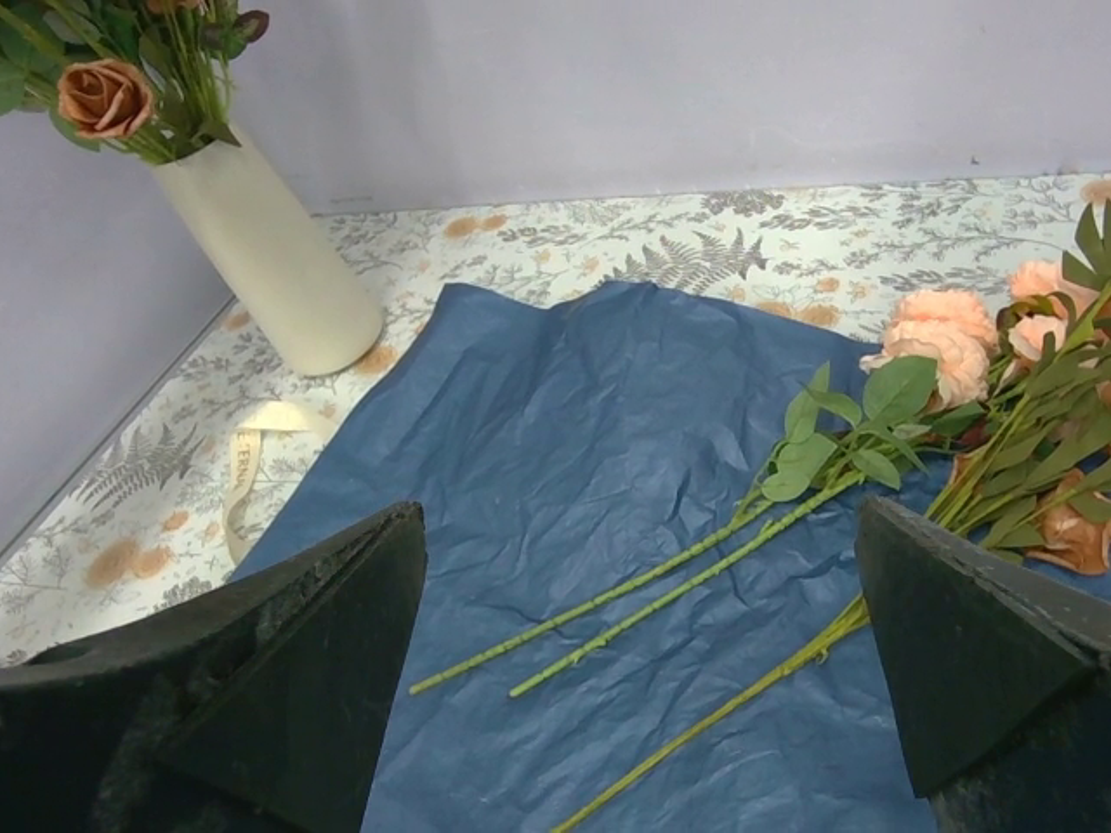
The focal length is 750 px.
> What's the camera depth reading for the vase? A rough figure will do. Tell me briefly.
It's roughly 64 centimeters from the lens.
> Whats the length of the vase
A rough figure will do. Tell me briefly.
Around 21 centimeters, longest side.
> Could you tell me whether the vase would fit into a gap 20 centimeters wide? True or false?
True.
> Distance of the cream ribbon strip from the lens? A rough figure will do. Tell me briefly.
65 centimeters from the camera.
